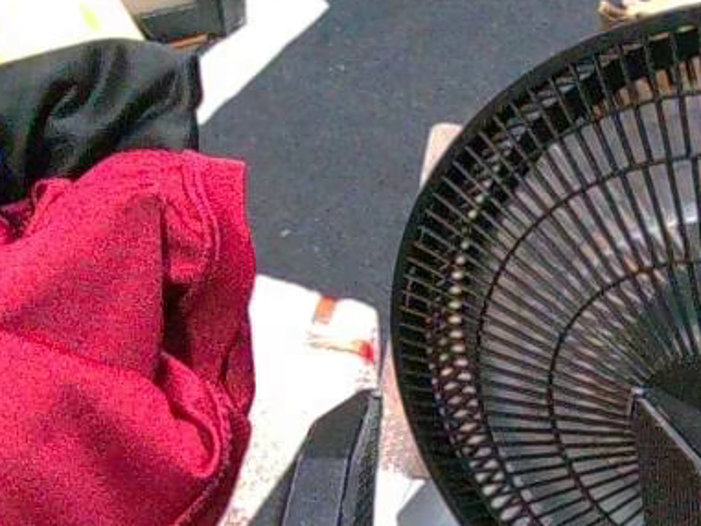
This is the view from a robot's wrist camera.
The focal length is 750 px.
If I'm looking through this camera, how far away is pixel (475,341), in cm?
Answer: It's about 34.4 cm away.
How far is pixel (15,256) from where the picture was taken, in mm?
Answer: Approximately 221 mm.
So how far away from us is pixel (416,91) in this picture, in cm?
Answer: Roughly 101.7 cm.
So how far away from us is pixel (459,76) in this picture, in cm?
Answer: 103.4 cm.
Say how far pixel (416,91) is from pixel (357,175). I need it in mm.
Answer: It comes to 171 mm.
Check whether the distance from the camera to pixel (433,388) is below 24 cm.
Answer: nope
